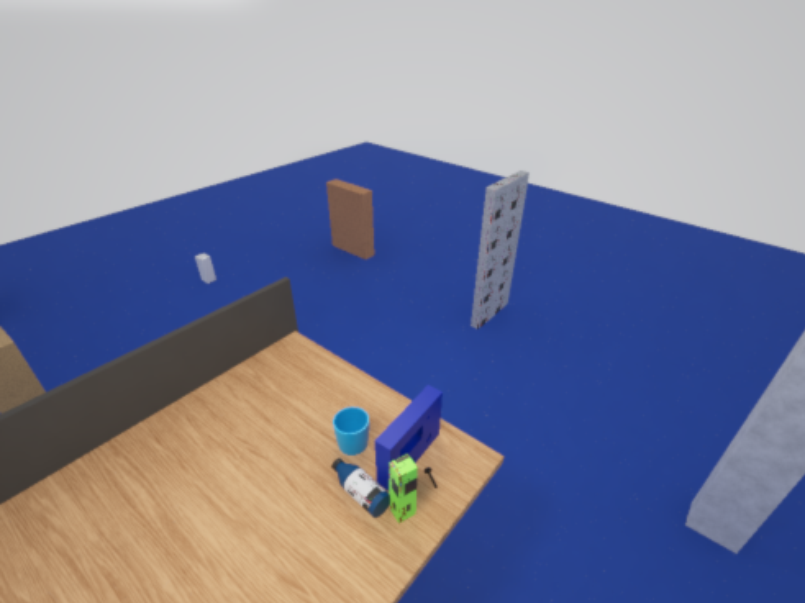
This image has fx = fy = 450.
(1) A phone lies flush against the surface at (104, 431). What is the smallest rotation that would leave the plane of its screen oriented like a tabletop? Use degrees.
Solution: around 89 deg
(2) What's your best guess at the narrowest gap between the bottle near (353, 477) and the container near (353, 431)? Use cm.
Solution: around 3.3 cm
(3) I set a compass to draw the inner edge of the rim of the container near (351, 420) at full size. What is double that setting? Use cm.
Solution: around 8.1 cm
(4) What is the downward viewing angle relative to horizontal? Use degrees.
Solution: around 34 deg
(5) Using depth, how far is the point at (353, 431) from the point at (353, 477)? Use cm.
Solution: around 18.6 cm
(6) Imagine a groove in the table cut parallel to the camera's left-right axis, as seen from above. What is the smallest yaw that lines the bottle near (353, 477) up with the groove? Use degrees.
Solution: around 45 deg
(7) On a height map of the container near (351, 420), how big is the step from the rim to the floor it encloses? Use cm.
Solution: around 8.5 cm
